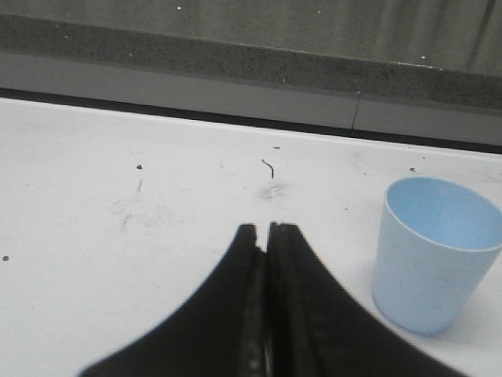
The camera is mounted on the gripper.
How long would the cup be if I held it up to a ruler? Measure in centimetres.
10.2
What's the camera depth reading for the cup? Measure in centimetres.
26.5
